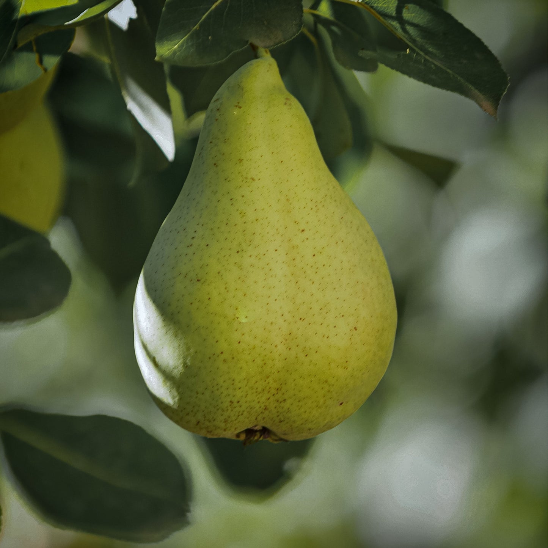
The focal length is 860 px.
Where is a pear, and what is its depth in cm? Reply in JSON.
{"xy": [262, 280], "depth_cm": 21.6}
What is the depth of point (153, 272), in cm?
22.8
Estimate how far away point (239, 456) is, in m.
0.310
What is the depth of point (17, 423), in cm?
26.2
